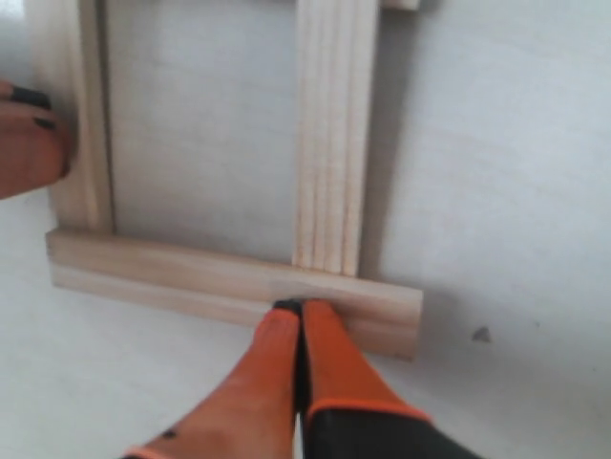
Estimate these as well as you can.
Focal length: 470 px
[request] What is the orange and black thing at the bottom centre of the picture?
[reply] The robot's gripper
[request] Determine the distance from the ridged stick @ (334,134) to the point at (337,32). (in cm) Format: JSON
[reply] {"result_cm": 2.2}
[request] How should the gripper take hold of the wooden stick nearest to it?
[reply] Close the jaws gently across its narrow width and lift slowly so the neighbouring sticks aren't knocked.
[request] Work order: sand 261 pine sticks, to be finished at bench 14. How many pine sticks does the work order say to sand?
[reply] The work order says to sand 261 pine sticks.
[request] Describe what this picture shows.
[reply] An orange and black gripper is reaching towards light wooden sticks laid out in a frame-like arrangement on a pale surface, with another orange object at the left edge.
